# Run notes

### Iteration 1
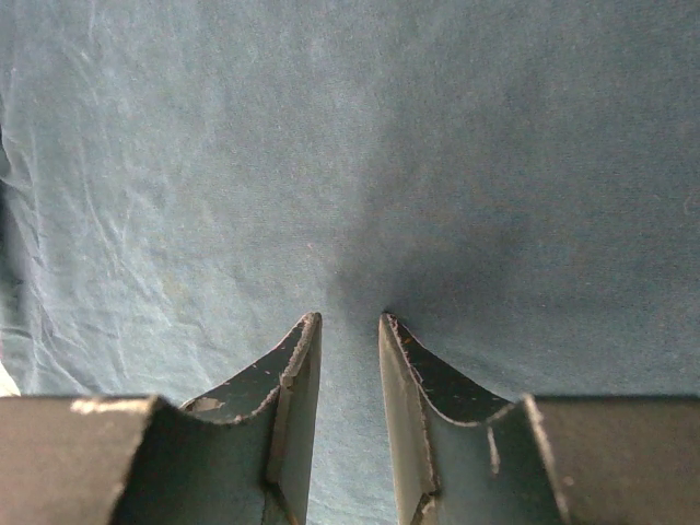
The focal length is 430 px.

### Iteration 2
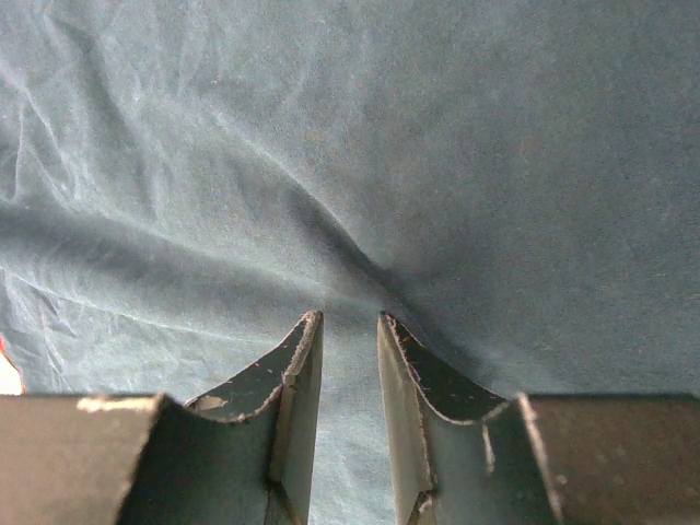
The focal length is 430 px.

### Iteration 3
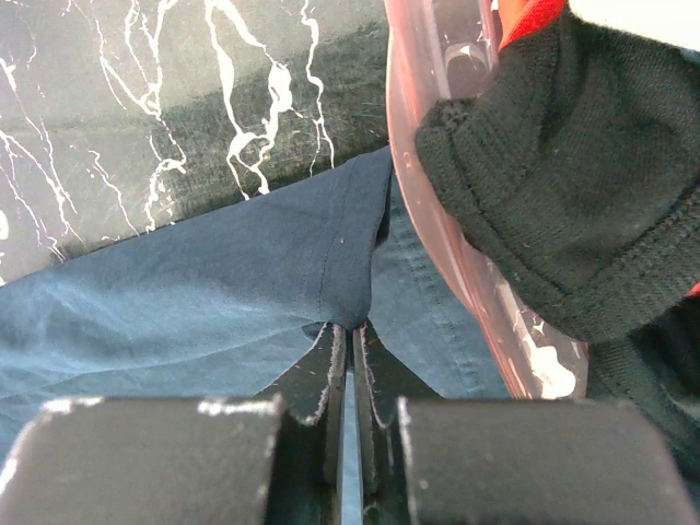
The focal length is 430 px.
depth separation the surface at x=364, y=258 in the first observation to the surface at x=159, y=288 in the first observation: 7.8 centimetres
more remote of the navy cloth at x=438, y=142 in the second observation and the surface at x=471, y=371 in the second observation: The surface at x=471, y=371 in the second observation
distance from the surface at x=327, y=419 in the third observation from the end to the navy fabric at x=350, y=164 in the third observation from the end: 11.5 centimetres
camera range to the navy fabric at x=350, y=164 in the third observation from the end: 13.4 centimetres
